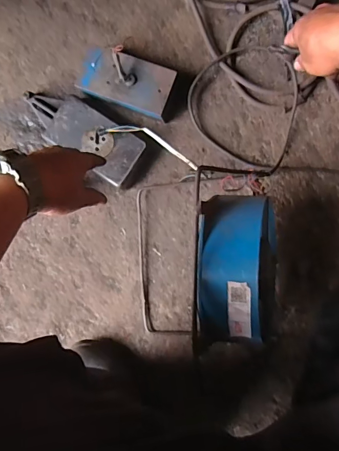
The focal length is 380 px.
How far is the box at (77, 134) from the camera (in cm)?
68.9
